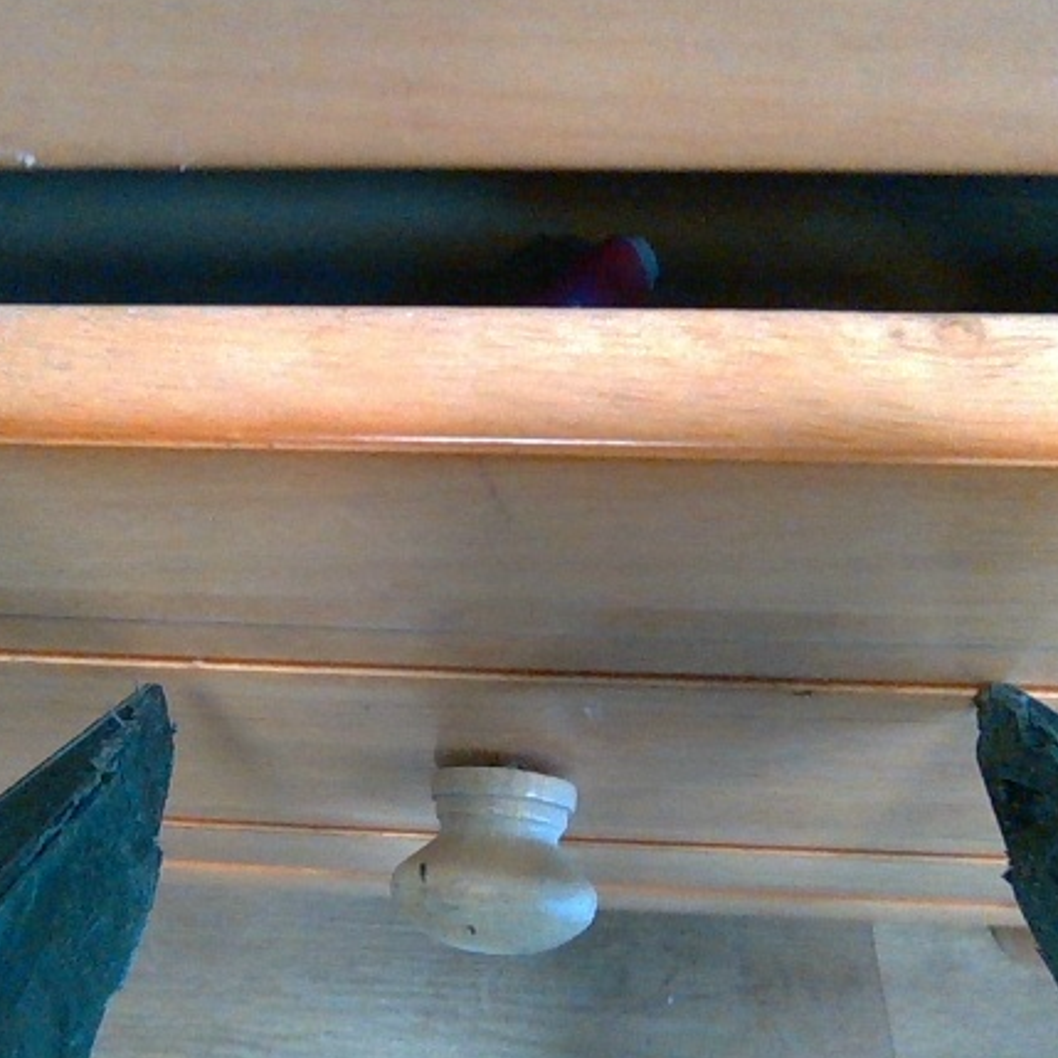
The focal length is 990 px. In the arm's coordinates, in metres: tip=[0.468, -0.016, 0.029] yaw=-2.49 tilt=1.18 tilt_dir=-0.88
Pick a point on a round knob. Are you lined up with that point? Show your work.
Round knob: pixel (494, 861)
Where the gripper would land, going straight down: (557, 712)
Offset right in the picture ≈ -0.008 m
Offset up in the picture ≈ -0.008 m
Picture right, in the arm's axes = (cos(yaw), sin(yaw)) = (cos(-2.49), sin(-2.49)) = (-0.795, -0.606)
Picture up, in the arm's axes = (-sin(yaw), cos(yaw)) = (0.606, -0.795)
Move = offset right * picture right + offset up * picture up = -0.008 * (-0.795, -0.606) + (-0.008) * (0.606, -0.795) = (0.002, 0.011) m
New position = tip + move = (0.468, -0.016) + (0.002, 0.011) = (0.470, -0.005) m
Distance to move = sqrt(0.002^2 + 0.011^2) = 0.011 m
Lined up (within 0.02 m)? 0.011 < 0.02, so yes
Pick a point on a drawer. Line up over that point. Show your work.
Drawer: pixel (479, 381)
Where the gripper would land, going straight down: (557, 712)
Offset right in the picture ≈ -0.004 m
Offset up in the picture ≈ 0.004 m
Picture right, in the arm's axes = (cos(yaw), sin(yaw)) = (cos(-2.49), sin(-2.49)) = (-0.795, -0.606)
Picture up, in the arm's axes = (-sin(yaw), cos(yaw)) = (0.606, -0.795)
Move = offset right * picture right + offset up * picture up = -0.004 * (-0.795, -0.606) + 0.004 * (0.606, -0.795) = (0.006, -0.001) m
New position = tip + move = (0.468, -0.016) + (0.006, -0.001) = (0.474, -0.017) m
Distance to move = sqrt(0.006^2 + (-0.001)^2) = 0.006 m
Already lined up (within 0.02 m)? 0.006 < 0.02, so yes
